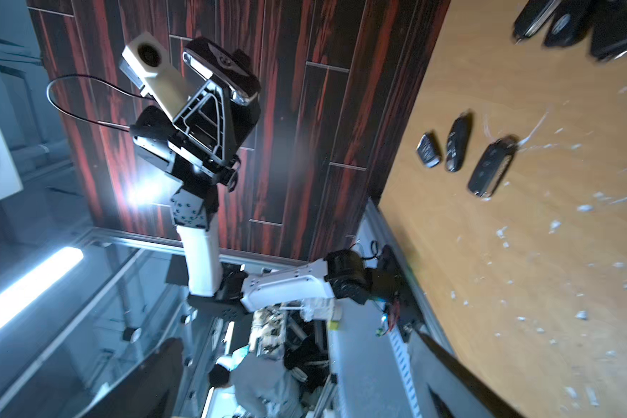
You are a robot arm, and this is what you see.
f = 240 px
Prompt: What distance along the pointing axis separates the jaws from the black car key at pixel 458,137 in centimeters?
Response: 32

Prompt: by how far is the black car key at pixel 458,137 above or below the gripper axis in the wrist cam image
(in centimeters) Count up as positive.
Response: +2

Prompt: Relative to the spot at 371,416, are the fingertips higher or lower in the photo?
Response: higher

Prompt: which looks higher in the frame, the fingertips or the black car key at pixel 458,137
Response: the black car key at pixel 458,137

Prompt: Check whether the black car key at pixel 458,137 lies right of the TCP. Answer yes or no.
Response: yes

